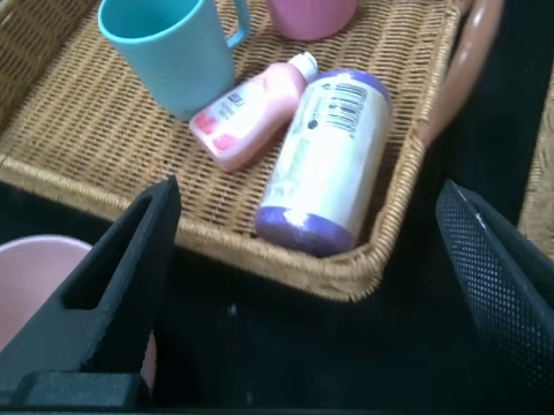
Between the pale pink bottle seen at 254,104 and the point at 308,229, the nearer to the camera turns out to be the point at 308,229.
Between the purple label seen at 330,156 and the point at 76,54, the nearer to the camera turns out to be the purple label seen at 330,156.
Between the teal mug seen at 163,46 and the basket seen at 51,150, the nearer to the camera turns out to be the teal mug.
